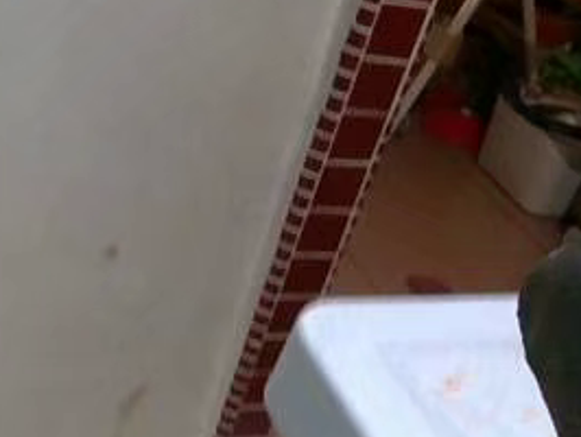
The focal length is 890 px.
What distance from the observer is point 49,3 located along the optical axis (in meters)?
0.678

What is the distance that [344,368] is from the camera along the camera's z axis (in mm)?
330

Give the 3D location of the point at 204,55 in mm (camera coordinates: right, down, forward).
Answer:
(-75, -140, 755)

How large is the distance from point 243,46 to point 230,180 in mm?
132

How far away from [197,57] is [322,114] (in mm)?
128

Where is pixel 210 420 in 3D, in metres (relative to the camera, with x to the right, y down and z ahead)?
(-0.090, 0.224, 0.979)

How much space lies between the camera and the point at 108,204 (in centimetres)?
79.5

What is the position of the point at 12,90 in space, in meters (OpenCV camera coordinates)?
(-0.229, -0.106, 0.704)

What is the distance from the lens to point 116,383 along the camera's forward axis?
90.4 cm

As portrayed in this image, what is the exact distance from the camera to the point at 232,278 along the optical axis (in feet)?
2.925

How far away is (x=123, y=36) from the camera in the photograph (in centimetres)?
71.7

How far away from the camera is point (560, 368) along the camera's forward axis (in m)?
0.099

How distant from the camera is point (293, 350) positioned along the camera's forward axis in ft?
1.142

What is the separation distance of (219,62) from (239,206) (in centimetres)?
15.1

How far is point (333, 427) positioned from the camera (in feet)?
1.046

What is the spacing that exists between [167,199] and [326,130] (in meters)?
0.159
